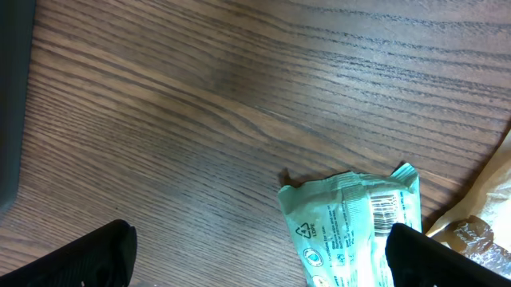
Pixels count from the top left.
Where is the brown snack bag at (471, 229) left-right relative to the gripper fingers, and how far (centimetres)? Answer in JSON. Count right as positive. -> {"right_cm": 12.1}
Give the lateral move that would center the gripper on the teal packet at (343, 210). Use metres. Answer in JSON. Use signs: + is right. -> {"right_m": 0.050}
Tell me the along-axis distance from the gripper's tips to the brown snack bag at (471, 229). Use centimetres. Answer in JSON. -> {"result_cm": 3.7}
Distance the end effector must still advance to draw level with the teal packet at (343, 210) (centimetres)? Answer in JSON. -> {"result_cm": 4.4}
